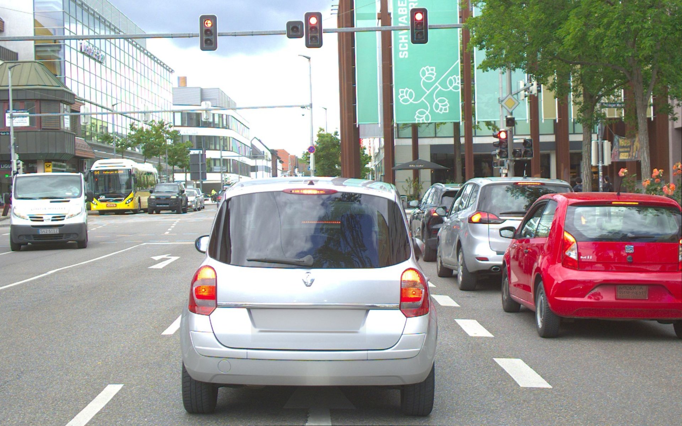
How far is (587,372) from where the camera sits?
33.1ft

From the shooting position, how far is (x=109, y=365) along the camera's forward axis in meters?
10.3

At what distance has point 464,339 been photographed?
1193cm

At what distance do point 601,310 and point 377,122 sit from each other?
178 feet

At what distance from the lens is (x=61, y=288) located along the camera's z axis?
17.8m

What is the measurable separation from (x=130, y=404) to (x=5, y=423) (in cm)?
94

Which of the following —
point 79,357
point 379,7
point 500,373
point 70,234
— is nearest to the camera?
point 500,373

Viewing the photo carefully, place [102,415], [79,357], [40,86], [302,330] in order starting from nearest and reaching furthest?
[302,330] < [102,415] < [79,357] < [40,86]

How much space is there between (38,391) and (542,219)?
6840 millimetres

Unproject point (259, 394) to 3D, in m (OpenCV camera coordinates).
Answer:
(-0.54, 1.26, 8.32)

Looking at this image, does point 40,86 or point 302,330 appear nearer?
point 302,330

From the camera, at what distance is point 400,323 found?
297 inches

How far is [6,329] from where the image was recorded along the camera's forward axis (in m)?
12.5

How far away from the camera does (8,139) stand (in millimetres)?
72899

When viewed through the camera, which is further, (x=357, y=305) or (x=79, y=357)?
(x=79, y=357)

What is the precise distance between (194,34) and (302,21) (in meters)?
3.20

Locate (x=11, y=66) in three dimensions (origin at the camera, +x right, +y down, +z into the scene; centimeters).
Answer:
(-2000, -863, 7431)

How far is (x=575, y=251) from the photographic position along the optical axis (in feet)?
39.3

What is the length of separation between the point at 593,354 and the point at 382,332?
422 centimetres

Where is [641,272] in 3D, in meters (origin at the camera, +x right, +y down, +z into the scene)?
(2.92, 0.61, 11.75)

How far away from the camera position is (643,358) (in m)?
11.0

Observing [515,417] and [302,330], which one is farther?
[515,417]

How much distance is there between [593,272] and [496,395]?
10.6 feet
